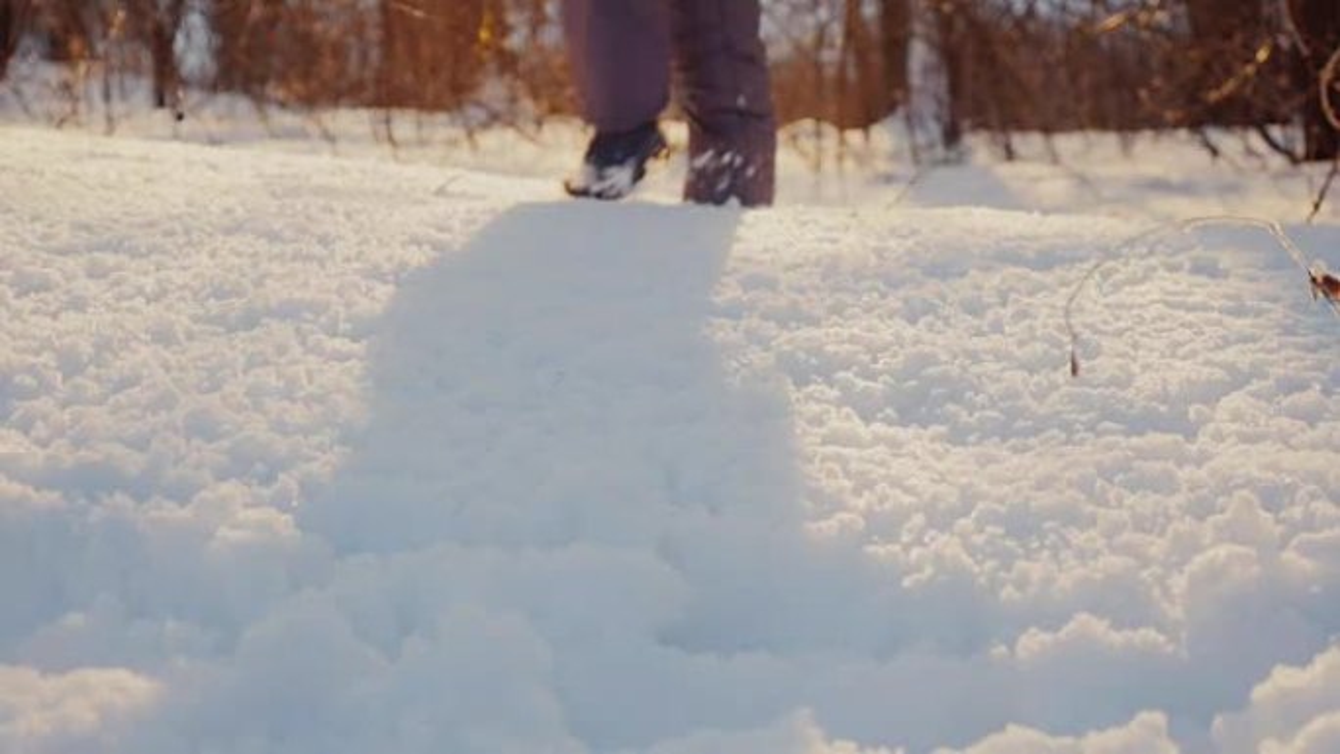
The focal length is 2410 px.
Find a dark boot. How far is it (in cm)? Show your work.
Location: (616, 163)
Edges: (573, 194), (659, 130)
Span in the image = sqrt((659 - 573)^2 + (194 - 130)^2) = 107 px
True span: about 19.0 cm
Distance from the camera = focal length * true span / span in the image = 2410 * 19.0 / 107 = 427.9 cm
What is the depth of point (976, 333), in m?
3.317
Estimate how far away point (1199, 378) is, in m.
3.132
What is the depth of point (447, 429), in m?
3.015
